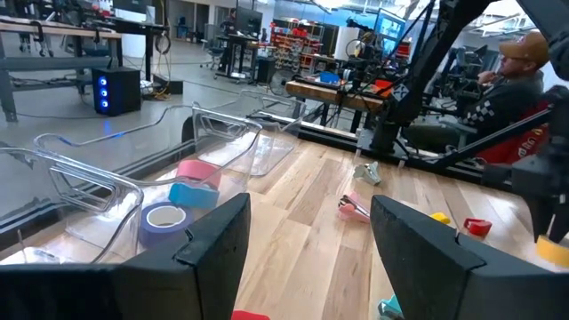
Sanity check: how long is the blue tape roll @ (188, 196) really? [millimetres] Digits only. 61
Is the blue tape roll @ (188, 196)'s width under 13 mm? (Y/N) N
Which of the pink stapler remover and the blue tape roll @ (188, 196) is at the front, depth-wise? blue tape roll
